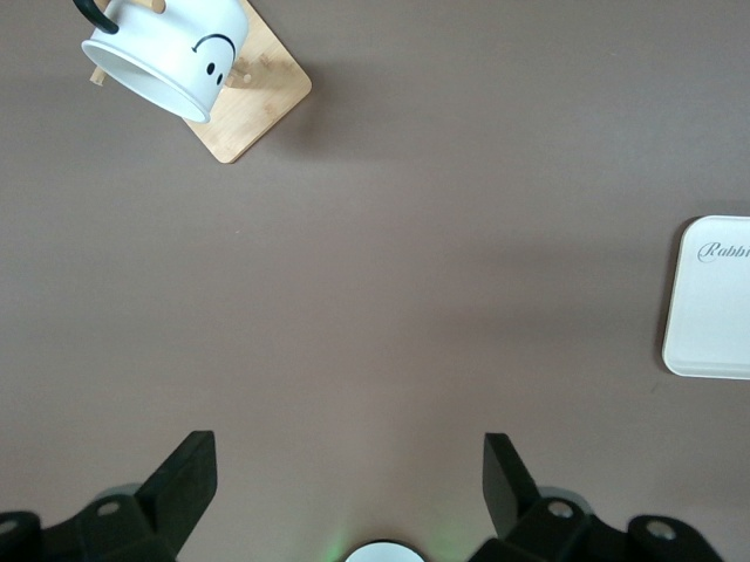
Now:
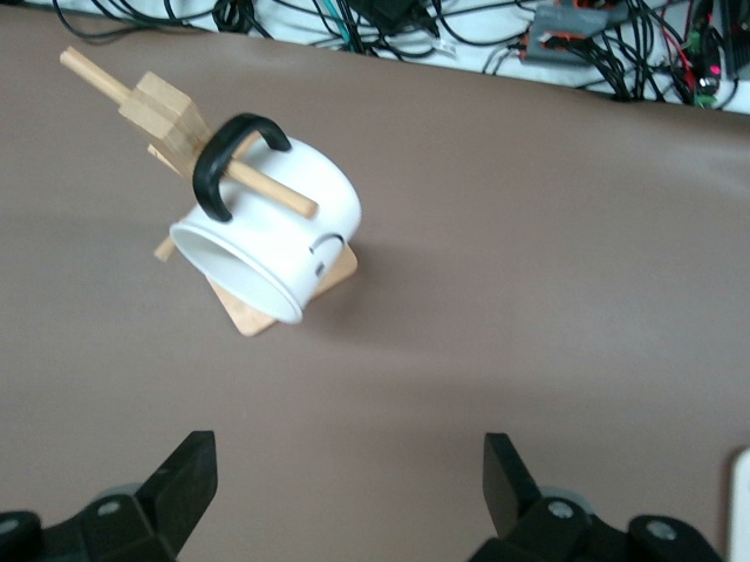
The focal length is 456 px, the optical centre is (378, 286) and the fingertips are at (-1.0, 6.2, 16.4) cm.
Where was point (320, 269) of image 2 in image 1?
[211, 69]
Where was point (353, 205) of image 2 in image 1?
[229, 5]
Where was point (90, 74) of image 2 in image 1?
out of view
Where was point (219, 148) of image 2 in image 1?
out of view
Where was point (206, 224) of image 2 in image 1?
[105, 38]
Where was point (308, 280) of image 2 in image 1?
[204, 81]
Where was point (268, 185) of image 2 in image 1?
out of view
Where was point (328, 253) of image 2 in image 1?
[217, 53]
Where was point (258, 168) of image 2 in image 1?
out of view
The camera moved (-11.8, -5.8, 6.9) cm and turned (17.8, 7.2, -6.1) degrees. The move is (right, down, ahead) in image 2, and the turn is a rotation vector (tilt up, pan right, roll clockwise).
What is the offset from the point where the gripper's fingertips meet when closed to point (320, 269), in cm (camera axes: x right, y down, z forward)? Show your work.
Same point in image 1: (211, 69)
Lens distortion: small
Corrected for the turn = (211, 69) rotated by (-17.8, -7.2, 6.1) degrees = (179, 200)
Parallax in x = 179 − 320 = -141 px
Pixels from centre = 179 − 378 = -199 px
Depth = (focal length × move right − pixels from centre × move ahead) / parallax = (456 × (-11.8) − (-199) × 6.9) / (-141) = (-5380.8 − (-1373.1)) / (-141) = -4007.7 / (-141) = 28.4 cm
Right of the camera = (x − centre x) × depth / focal length = (320 − 378) × 28.4 / 456 = -3.6 cm
Down from the camera = (y − centre y) × depth / focal length = (269 − 286) × 28.4 / 456 = -1.1 cm
Offset = (right, down, depth) − fingertips = (-3.6, -1.1, 28.4) − (-1.0, 6.2, 16.4) = (-2.6, -7.3, 12.0) cm
Would closing now pinch that exact spot? no
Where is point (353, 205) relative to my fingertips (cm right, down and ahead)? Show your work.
Same point in image 1: (229, 5)
Lens distortion: small
Corrected for the turn = (229, 5) rotated by (-17.8, -7.2, 6.1) degrees = (208, 151)
Parallax in x = 208 − 353 = -145 px
Pixels from centre = 208 − 378 = -170 px
Depth = (focal length × move right − pixels from centre × move ahead) / parallax = (456 × (-11.8) − (-170) × 6.9) / (-145) = (-5380.8 − (-1173)) / (-145) = -4207.8 / (-145) = 29.0 cm
Right of the camera = (x − centre x) × depth / focal length = (353 − 378) × 29.0 / 456 = -1.6 cm
Down from the camera = (y − centre y) × depth / focal length = (205 − 286) × 29.0 / 456 = -5.2 cm
Offset = (right, down, depth) − fingertips = (-1.6, -5.2, 29.0) − (-1.0, 6.2, 16.4) = (-0.6, -11.4, 12.6) cm
Would closing now pinch that exact spot? no
